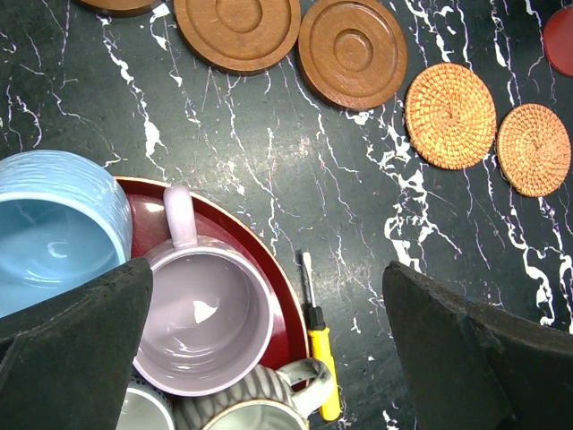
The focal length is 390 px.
Query: Need depth of the surface at x=467, y=147 from the camera.
Result: Around 15.6 in.
Query: How far away does the surface at x=551, y=285 sit from the point where this was shot?
Result: Maybe 16.9 in.
Query: How far is the surface at x=71, y=257 located from the surface at x=462, y=391?
Result: Around 10.8 in, point to point.
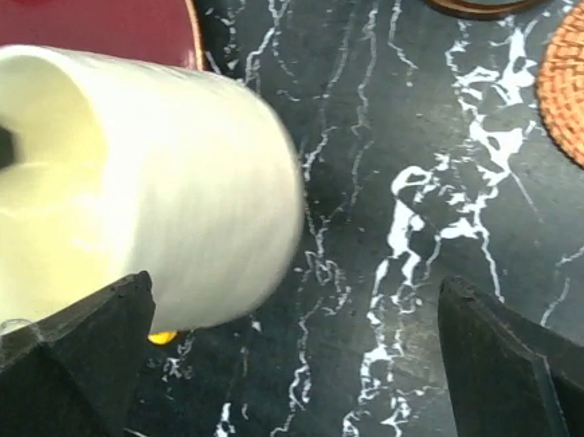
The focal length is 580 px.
Query: Need depth of the surface at x=102, y=330 from the camera.
Result: Around 4.6 in.
Query: How far away does the surface at x=19, y=307 sit from the point where this was shot?
Result: Maybe 7.5 in.
Query: How far is the surface at x=534, y=331 located from the surface at x=428, y=413?
Result: Around 9.4 in, point to point.
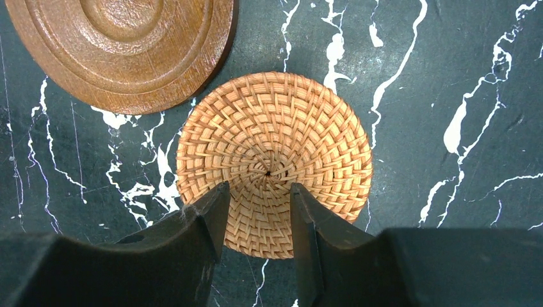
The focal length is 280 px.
Query: Need depth of the surface at x=69, y=188 from the camera.
Result: Around 6.6 in.
Query: How far away does the surface at x=522, y=147 sit from the point where this was shot?
Result: Maybe 5.6 in.
Query: How far is the surface at x=255, y=27 located from the surface at x=155, y=71?
Result: Around 2.1 in, point to point.
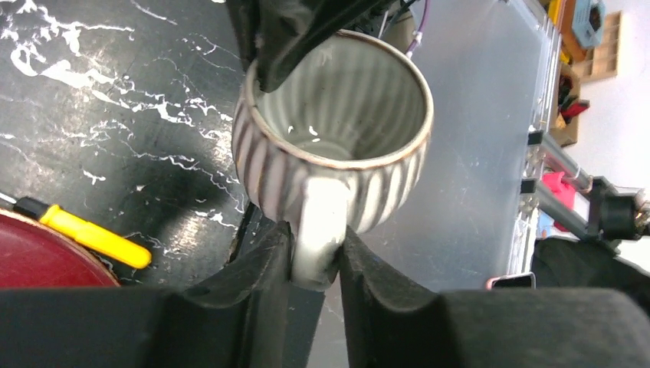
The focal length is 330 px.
Query: Need depth of the surface at x=136, y=271 from the camera.
Result: Around 11.2 in.
Query: How far away does the surface at x=631, y=36 sit from the point where this was shot?
Result: Maybe 90.0 in.
Query: How far is the surface at x=631, y=36 located from the surface at x=286, y=228?
Result: Around 127.9 in, point to point.
